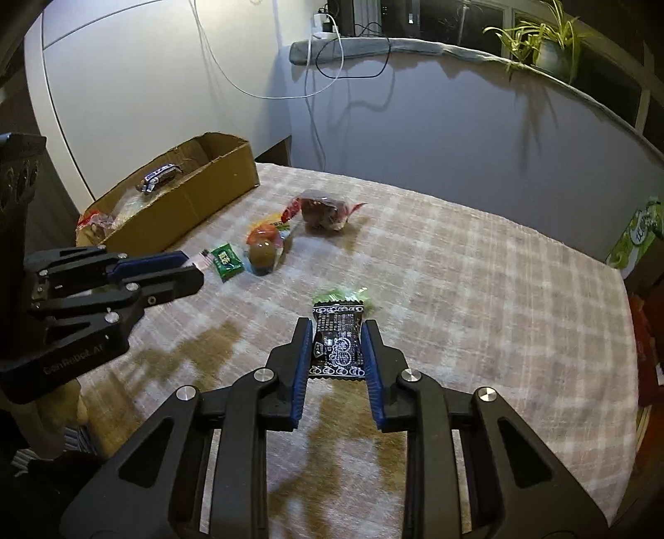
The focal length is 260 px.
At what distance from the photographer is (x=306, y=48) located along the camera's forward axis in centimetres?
52.2

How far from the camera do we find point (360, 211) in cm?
27.6

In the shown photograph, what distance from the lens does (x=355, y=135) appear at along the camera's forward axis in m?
0.69

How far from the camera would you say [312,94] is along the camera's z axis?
0.64 metres

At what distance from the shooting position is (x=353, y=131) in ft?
2.23

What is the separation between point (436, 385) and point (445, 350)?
110mm

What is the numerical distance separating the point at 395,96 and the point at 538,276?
1.861 feet

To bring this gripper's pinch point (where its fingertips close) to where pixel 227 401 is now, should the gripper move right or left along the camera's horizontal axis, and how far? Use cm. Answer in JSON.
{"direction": "left", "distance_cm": 3.6}

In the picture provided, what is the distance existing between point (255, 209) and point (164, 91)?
0.39 m

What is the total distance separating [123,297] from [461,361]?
0.21m

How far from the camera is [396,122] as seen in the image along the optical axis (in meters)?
0.60

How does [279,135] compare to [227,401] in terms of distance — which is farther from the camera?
[279,135]

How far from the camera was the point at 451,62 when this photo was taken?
40.9cm

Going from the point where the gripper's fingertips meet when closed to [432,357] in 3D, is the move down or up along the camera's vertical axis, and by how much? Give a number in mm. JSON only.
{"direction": "down", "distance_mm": 32}

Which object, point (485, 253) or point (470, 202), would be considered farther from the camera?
point (470, 202)

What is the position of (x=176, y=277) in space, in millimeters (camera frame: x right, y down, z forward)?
(-92, 9, 129)

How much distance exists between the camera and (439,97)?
492 millimetres

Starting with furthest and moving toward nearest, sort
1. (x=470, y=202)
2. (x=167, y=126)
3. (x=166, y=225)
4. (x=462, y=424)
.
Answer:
(x=470, y=202)
(x=167, y=126)
(x=166, y=225)
(x=462, y=424)

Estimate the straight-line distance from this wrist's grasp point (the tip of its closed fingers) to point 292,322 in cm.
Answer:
7.4

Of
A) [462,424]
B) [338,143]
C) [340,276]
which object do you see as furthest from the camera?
[338,143]

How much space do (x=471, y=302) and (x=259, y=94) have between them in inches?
28.42

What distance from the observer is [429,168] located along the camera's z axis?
2.131ft

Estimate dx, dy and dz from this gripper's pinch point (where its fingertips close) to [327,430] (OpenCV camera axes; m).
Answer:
(-0.005, 0.070, 0.007)

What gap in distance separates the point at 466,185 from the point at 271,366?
710 mm

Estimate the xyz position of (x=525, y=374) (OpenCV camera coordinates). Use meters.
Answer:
(0.144, 0.084, 0.138)

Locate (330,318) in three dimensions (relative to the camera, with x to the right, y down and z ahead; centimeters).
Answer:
(-0.2, 2.8, 12.7)

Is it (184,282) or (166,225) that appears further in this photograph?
(166,225)
